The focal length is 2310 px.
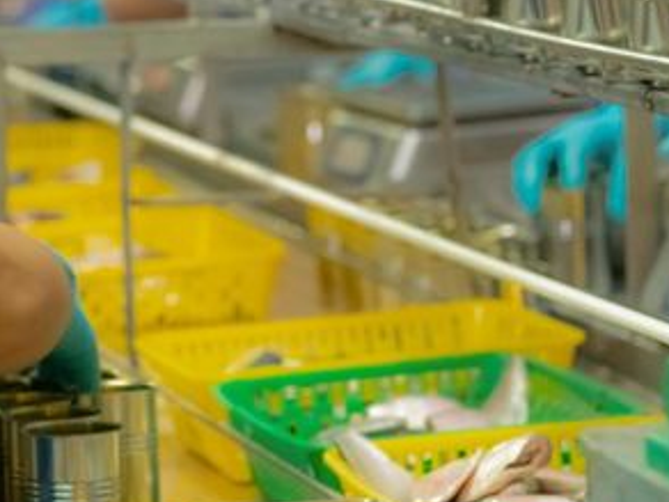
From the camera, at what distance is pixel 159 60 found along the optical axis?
301cm

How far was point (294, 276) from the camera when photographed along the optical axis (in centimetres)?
392

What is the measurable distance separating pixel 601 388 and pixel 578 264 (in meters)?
0.52

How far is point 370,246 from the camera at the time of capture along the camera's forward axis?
11.4 feet

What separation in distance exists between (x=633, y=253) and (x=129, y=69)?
700 mm

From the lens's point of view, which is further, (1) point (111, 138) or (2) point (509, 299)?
(1) point (111, 138)

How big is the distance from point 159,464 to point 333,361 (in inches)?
14.7

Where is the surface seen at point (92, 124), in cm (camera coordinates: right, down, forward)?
(-49, -26, 467)

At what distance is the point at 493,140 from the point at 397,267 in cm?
57

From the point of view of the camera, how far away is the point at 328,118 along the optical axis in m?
4.04

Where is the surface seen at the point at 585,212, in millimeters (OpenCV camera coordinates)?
(341, -53, 3163)

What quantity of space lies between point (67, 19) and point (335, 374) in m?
2.48

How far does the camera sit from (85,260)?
346 centimetres

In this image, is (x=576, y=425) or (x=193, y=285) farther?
(x=193, y=285)

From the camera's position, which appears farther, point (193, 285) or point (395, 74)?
point (395, 74)

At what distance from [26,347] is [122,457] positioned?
0.32m

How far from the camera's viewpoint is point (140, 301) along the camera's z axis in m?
3.30

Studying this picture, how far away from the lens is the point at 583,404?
267 centimetres

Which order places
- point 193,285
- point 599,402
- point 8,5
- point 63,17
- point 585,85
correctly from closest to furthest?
point 585,85, point 599,402, point 193,285, point 63,17, point 8,5

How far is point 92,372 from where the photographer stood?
247 centimetres

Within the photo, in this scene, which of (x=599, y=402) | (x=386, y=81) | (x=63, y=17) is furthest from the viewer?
(x=63, y=17)

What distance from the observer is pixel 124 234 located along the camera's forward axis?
3060 mm

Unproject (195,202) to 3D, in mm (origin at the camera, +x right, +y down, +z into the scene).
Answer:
(-187, -65, 3114)
